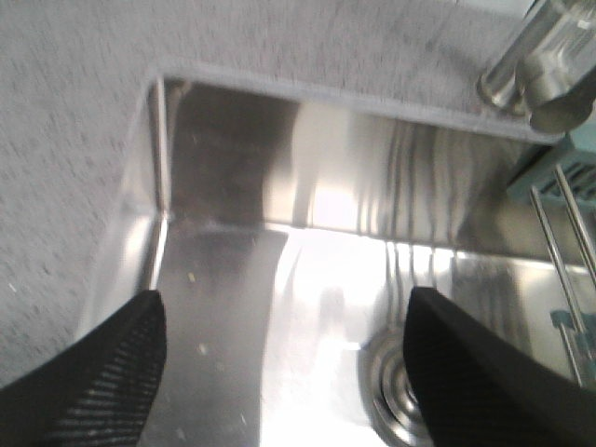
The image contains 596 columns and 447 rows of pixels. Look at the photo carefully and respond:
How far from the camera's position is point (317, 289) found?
1.748 ft

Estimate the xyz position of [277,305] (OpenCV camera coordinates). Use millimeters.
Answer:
(-8, 108, 477)

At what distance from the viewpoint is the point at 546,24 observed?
34.1cm

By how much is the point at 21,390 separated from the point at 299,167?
40.8cm

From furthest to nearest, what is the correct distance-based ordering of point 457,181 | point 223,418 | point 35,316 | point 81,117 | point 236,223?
1. point 236,223
2. point 457,181
3. point 223,418
4. point 81,117
5. point 35,316

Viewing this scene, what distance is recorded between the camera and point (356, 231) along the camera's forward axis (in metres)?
0.573

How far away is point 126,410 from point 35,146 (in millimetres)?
229

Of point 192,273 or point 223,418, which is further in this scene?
point 192,273

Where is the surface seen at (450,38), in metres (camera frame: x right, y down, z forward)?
(0.159, -0.158, 0.445)

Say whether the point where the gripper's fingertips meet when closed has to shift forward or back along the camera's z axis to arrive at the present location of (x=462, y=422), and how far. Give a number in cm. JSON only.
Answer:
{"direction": "back", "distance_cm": 3.4}

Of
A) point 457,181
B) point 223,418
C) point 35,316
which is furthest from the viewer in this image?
point 457,181

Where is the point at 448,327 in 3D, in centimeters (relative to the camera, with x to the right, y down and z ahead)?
(3.3, 2.6, 9.3)

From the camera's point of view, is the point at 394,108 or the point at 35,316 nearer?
the point at 35,316

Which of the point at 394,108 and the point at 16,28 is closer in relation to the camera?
the point at 16,28

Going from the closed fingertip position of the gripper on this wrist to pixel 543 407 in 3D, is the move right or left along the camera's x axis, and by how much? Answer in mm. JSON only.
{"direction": "right", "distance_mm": 37}

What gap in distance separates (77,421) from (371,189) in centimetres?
45.9

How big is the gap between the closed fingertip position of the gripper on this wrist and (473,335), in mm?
48

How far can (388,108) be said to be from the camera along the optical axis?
381 millimetres

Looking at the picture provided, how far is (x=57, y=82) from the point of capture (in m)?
0.304

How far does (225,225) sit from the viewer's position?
1.764 feet

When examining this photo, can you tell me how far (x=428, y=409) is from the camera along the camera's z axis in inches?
4.09

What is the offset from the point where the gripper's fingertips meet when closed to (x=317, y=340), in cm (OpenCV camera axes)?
(3.1, 11.0, 34.4)

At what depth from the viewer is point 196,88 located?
36.5 cm

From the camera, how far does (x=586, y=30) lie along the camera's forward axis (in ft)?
1.072

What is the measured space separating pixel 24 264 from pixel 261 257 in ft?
1.036

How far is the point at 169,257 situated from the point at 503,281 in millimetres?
416

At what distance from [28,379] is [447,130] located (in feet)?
1.275
